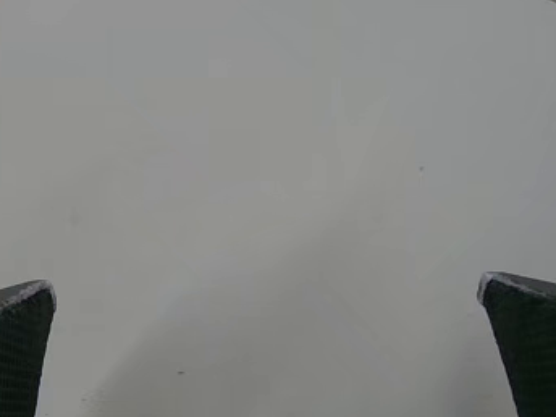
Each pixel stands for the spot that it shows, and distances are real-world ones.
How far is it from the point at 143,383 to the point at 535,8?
6.78 inches

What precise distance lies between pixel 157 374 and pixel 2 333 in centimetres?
5.7

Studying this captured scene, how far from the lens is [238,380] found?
128 mm

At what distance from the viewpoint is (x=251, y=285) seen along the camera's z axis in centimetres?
14.2

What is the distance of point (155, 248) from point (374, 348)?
5.3 cm

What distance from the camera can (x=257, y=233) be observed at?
0.150m

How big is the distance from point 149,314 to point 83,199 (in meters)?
0.036

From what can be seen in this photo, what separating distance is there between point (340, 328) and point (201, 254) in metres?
0.035

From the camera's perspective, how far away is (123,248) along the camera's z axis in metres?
0.144

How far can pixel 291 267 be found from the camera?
0.478 feet

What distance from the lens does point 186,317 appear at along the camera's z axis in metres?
0.135

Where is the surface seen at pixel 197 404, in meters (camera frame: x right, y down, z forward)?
(-0.016, 0.039, 0.124)

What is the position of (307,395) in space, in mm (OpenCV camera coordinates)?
(6, 38, 128)

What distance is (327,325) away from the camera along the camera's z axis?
0.451 feet

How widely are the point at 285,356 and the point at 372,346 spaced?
0.019m

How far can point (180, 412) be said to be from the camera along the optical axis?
0.122 m

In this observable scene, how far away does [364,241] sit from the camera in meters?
0.152

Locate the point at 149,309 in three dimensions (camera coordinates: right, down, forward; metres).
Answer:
(-0.028, 0.022, 0.135)
